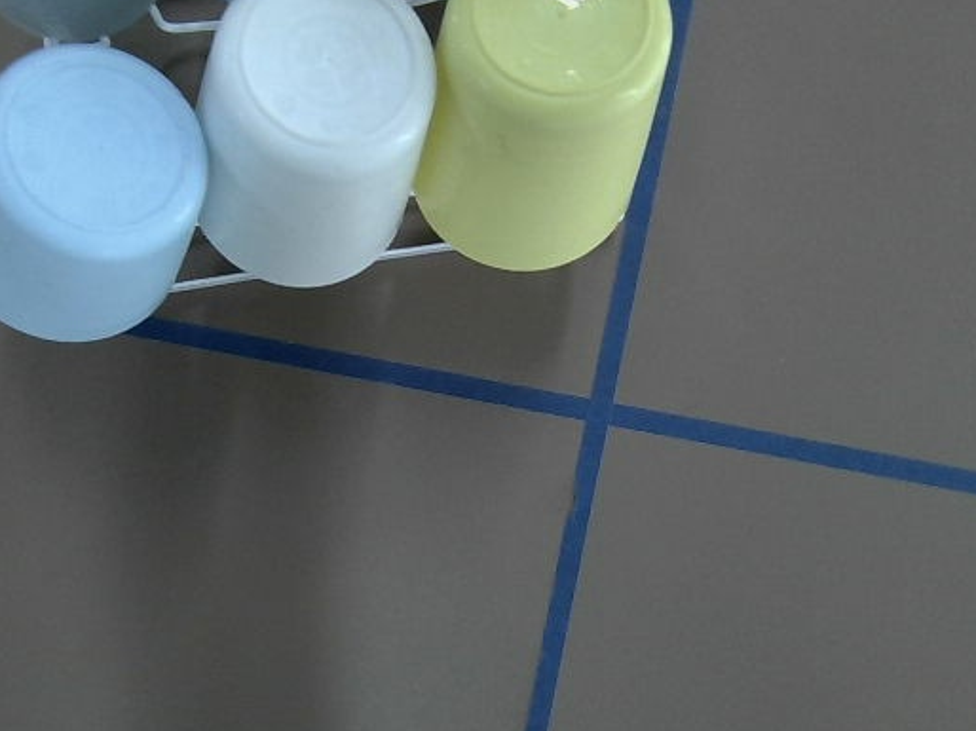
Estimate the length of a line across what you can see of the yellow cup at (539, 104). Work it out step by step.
Real size ≈ 6.0 cm
Endpoints: (437, 88), (653, 123)
Apparent size = √((653 - 437)² + (123 - 88)²) = 219 px
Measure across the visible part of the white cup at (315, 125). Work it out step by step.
Real size ≈ 5.9 cm
Endpoints: (199, 96), (420, 151)
Apparent size = √((420 - 199)² + (151 - 96)²) = 228 px
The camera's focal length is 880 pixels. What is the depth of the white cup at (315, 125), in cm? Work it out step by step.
Distance from the camera = focal length · real size / apparent size = 880 · 5.9 / 228 = 22.8 cm
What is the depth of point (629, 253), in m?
0.378
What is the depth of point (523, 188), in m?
0.246
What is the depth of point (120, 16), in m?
0.294
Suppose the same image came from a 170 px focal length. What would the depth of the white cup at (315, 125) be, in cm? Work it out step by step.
Distance from the camera = focal length · real size / apparent size = 170 · 5.9 / 228 = 4.4 cm
